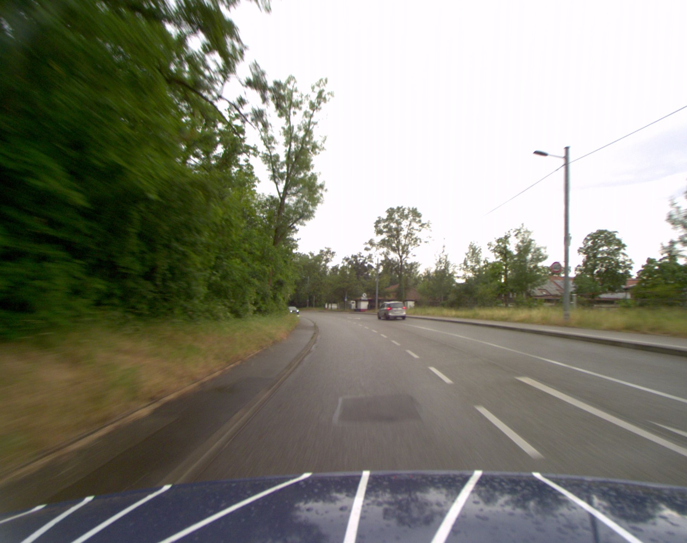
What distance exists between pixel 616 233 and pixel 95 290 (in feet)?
217

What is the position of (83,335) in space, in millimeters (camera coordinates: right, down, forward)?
(-4464, 1129, 6011)

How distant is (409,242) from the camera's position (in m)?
50.4

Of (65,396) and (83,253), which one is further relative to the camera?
(83,253)

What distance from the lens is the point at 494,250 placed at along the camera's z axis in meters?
58.8

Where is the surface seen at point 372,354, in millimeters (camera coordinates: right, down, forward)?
(1002, 2759, 10657)

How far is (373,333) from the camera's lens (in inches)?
708

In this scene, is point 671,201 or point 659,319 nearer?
point 659,319

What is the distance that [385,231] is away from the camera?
4936cm

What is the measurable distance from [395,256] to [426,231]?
6.29 m

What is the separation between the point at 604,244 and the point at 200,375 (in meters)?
65.6

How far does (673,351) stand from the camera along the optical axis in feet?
25.6

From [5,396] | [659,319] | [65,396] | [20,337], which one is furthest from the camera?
[659,319]

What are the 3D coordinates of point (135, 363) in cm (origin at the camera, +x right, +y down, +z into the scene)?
(-365, 166, 605)

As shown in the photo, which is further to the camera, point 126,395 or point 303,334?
point 303,334

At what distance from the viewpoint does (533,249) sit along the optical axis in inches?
1151

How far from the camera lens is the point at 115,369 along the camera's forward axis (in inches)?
205

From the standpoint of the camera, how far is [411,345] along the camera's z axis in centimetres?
1251

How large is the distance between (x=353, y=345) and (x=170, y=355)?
737cm

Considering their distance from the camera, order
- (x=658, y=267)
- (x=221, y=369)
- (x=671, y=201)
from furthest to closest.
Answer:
1. (x=658, y=267)
2. (x=671, y=201)
3. (x=221, y=369)

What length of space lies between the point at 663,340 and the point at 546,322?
7.23 meters

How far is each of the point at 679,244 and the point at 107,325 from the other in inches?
890

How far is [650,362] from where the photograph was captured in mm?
7113
